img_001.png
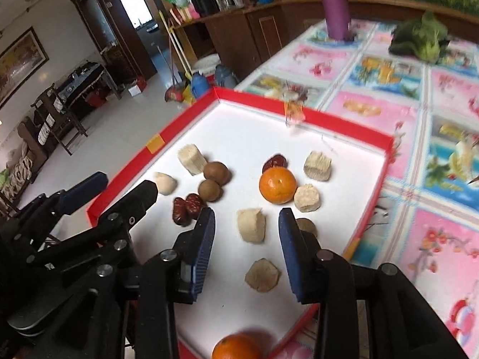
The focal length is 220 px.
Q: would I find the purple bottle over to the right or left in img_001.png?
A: right
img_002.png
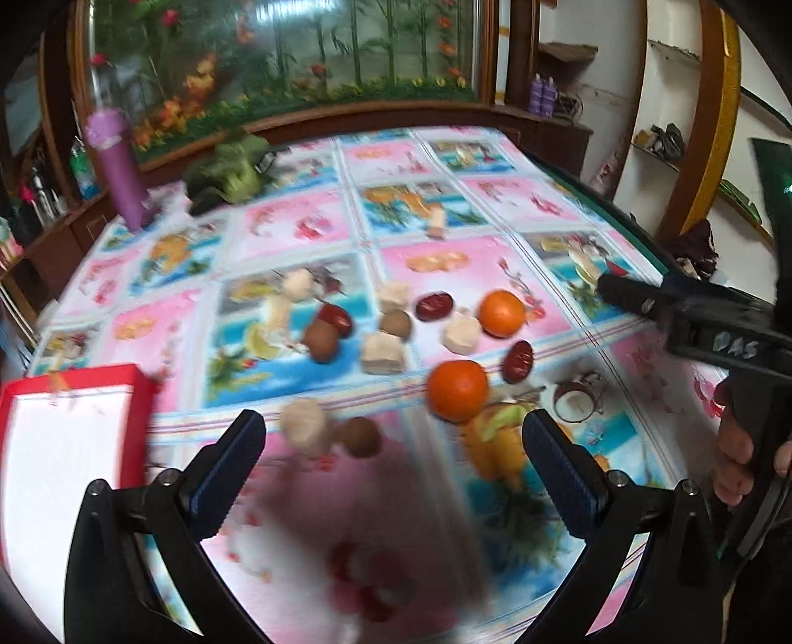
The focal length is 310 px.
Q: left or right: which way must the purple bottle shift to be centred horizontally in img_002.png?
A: left
